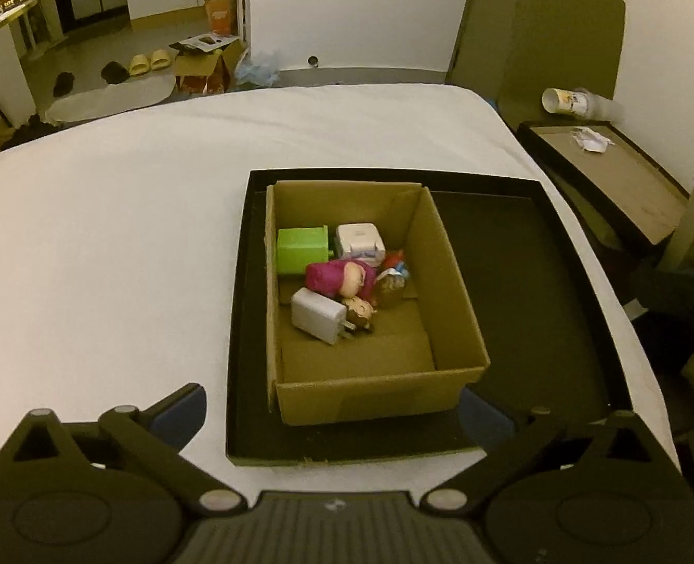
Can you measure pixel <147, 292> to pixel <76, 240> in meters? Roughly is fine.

0.15 m

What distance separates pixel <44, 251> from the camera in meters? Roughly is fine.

0.41 m

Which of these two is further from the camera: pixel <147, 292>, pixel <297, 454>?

pixel <147, 292>

